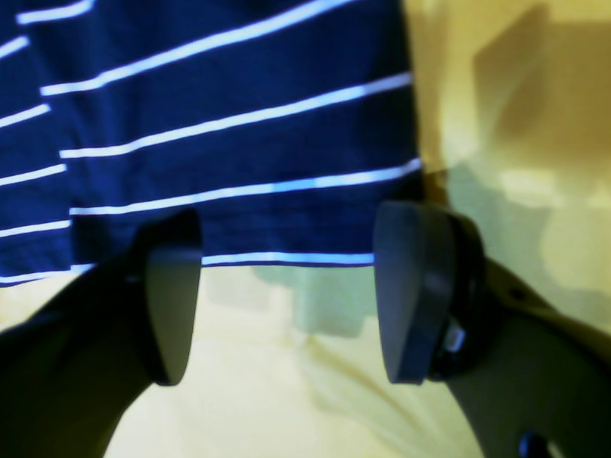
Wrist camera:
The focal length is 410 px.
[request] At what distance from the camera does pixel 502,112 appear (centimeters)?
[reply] approximately 12.6cm
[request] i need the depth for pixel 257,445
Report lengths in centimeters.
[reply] approximately 23.2cm
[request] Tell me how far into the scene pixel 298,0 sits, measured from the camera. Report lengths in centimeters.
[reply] approximately 13.0cm
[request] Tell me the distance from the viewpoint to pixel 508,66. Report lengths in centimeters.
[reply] approximately 12.1cm
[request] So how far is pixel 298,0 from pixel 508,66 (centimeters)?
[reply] approximately 6.6cm
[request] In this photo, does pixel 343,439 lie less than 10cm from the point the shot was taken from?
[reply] nope
